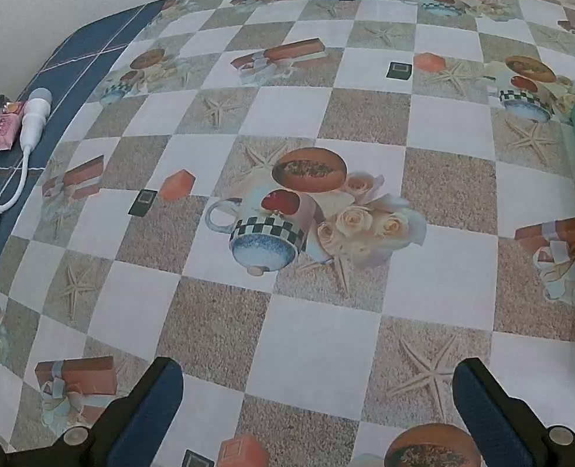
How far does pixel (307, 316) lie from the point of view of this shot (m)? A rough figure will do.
0.20m
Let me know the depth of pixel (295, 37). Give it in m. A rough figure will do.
0.34m
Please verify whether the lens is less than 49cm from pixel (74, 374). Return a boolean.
True
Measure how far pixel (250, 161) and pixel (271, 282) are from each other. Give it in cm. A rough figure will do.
10cm
